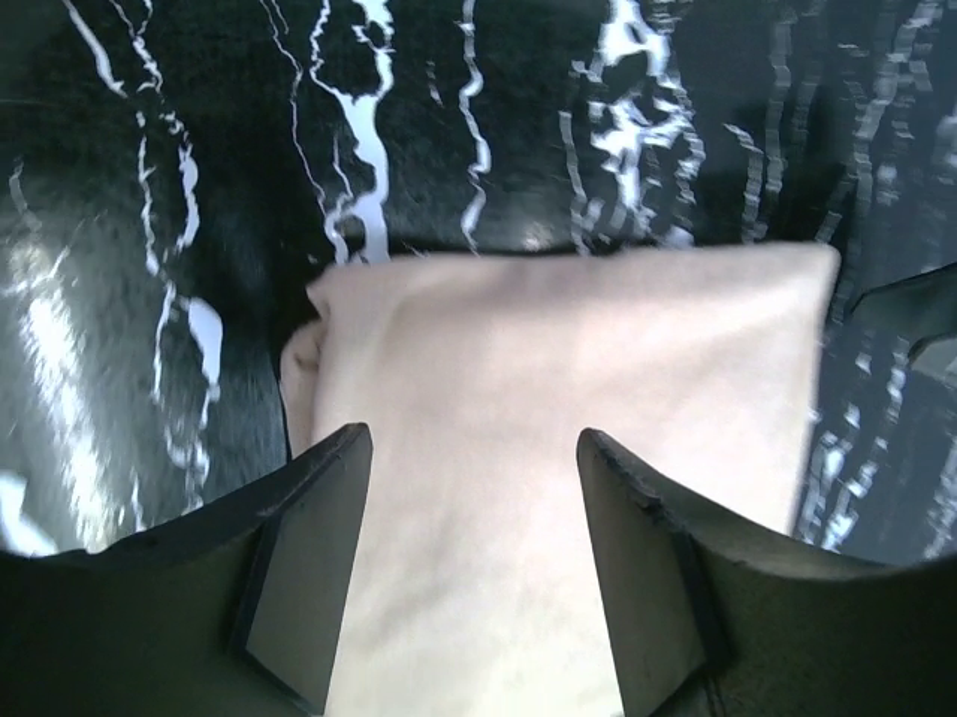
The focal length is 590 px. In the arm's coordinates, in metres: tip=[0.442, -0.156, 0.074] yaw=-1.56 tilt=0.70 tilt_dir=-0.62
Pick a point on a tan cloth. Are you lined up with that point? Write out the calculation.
Tan cloth: pixel (476, 365)
Spot straight below the gripper: (409, 381)
Error right in the picture ≈ 0.023 m
Error up in the picture ≈ 0.003 m
Picture right, in the arm's axes = (cos(yaw), sin(yaw)) = (cos(-1.56), sin(-1.56)) = (0.011, -1.000)
Picture up, in the arm's axes = (-sin(yaw), cos(yaw)) = (1.000, 0.011)
Move = error right × picture right + error up × picture up = 0.023 × (0.011, -1.000) + 0.003 × (1.000, 0.011) = (0.003, -0.023) m
New position = tip + move = (0.442, -0.156) + (0.003, -0.023) = (0.445, -0.179) m
Distance to move = √(0.003² + (-0.023)²) = 0.023 m
Lined up (within 0.02 m)? 0.023 ≥ 0.02, so no
